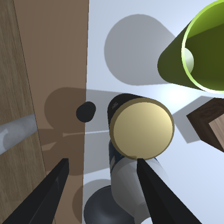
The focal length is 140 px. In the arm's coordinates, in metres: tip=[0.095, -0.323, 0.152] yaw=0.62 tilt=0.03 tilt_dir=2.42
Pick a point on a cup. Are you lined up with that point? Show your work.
Cup: at (219, 48)
Spot straight below the gripper: (103, 129)
Error right in the image: about 0.156 m
Error up in the image: about 0.129 m
Image right, in the arm's axes = (cos(yaw), sin(yaw)) = (cos(0.62), sin(0.62)) = (0.814, 0.581)
Image up, in the arm's axes = (-sin(yaw), cos(yaw)) = (-0.581, 0.814)
Move = error right * image right + error up * image up = 0.156 * (0.814, 0.581) + 0.129 * (-0.581, 0.814) = (0.052, 0.196) m
New position = tip + move = (0.095, -0.323) + (0.052, 0.196) = (0.147, -0.127) m
Distance to move = sqrt(0.052^2 + 0.196^2) = 0.203 m
Lined up (within 0.02 m)? 0.203 >= 0.02, so no
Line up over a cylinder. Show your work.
Cylinder: at (86, 112)
Spot straight below the gripper: (103, 129)
Error right in the image: about -0.025 m
Error up in the image: about 0.040 m
Image right, in the arm's axes = (cos(yaw), sin(yaw)) = (cos(0.62), sin(0.62)) = (0.814, 0.581)
Image up, in the arm's axes = (-sin(yaw), cos(yaw)) = (-0.581, 0.814)
Move = error right * image right + error up * image up = -0.025 * (0.814, 0.581) + 0.040 * (-0.581, 0.814) = (-0.044, 0.018) m
New position = tip + move = (0.095, -0.323) + (-0.044, 0.018) = (0.051, -0.305) m
Distance to move = sqrt((-0.044)^2 + 0.018^2) = 0.048 m
Lined up to begin with (within 0.02 m)? 0.048 >= 0.02, so no
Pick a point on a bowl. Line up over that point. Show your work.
Bowl: at (107, 216)
Spot straight below the gripper: (103, 129)
Error right in the image: about 0.011 m
Error up in the image: about -0.186 m
Image right, in the arm's axes = (cos(yaw), sin(yaw)) = (cos(0.62), sin(0.62)) = (0.814, 0.581)
Image up, in the arm's axes = (-sin(yaw), cos(yaw)) = (-0.581, 0.814)
Move = error right * image right + error up * image up = 0.011 * (0.814, 0.581) + (-0.186) * (-0.581, 0.814) = (0.117, -0.145) m
New position = tip + move = (0.095, -0.323) + (0.117, -0.145) = (0.212, -0.468) m
Distance to move = sqrt(0.117^2 + (-0.145)^2) = 0.186 m
Lined up to begin with (within 0.02 m)? 0.186 >= 0.02, so no
